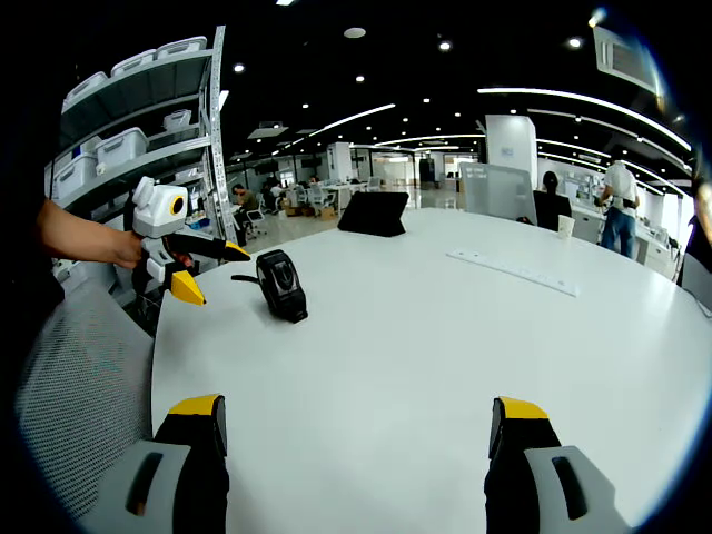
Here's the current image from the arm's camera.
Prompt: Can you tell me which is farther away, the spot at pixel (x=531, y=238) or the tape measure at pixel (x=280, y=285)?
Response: spot at pixel (x=531, y=238)

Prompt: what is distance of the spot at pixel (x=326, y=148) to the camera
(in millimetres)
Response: 5450

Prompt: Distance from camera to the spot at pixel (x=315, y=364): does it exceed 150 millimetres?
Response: Yes.

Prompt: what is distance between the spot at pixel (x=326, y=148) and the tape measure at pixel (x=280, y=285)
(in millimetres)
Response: 6333

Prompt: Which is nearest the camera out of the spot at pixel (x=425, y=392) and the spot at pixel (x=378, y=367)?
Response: spot at pixel (x=425, y=392)

